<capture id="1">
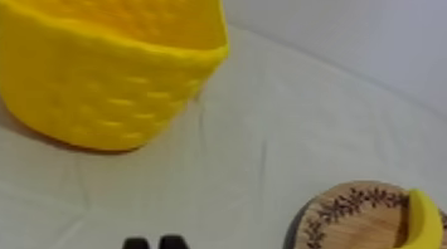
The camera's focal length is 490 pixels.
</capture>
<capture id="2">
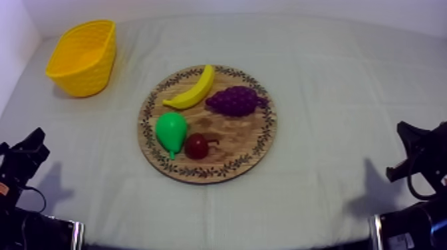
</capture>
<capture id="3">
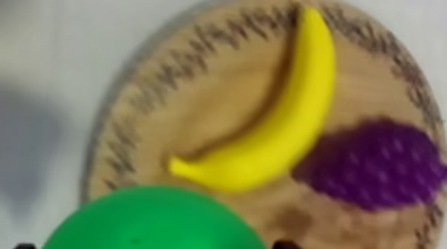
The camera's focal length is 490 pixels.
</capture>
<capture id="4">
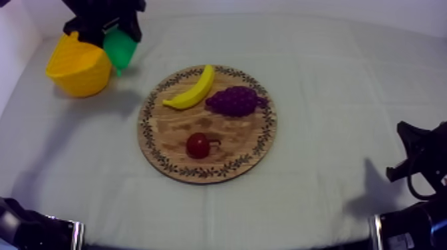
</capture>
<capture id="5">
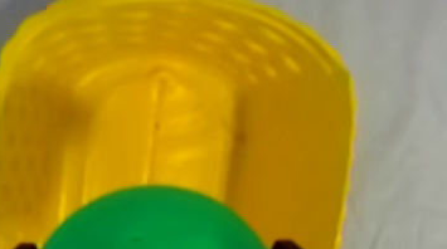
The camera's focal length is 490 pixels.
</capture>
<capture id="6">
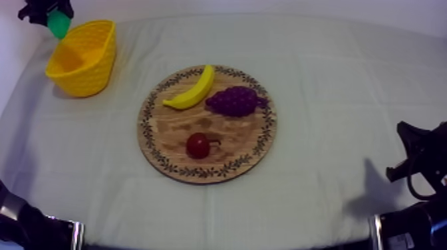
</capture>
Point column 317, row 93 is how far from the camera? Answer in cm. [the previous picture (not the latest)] approximately 27.9 cm
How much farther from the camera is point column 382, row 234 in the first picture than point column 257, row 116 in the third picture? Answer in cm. 9.3 cm
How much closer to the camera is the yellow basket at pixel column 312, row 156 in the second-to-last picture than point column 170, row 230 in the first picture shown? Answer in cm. 8.3 cm
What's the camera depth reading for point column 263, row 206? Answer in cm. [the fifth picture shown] approximately 32.2 cm
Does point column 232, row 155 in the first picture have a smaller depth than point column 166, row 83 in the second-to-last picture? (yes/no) no
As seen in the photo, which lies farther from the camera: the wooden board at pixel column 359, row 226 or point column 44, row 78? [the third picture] the wooden board at pixel column 359, row 226
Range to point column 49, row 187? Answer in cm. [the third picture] approximately 32.6 cm
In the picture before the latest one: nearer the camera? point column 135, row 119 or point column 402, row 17 point column 135, row 119
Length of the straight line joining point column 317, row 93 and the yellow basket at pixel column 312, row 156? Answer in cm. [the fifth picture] approximately 3.7 cm
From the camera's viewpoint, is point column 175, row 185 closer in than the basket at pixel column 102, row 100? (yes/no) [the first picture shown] no
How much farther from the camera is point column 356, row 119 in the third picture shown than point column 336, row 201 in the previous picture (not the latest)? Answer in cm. 13.4 cm
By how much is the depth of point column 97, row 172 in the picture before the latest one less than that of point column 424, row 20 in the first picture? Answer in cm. 37.5 cm
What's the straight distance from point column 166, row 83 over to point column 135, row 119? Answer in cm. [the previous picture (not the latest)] approximately 3.3 cm
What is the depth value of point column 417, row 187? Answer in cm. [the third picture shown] approximately 36.5 cm
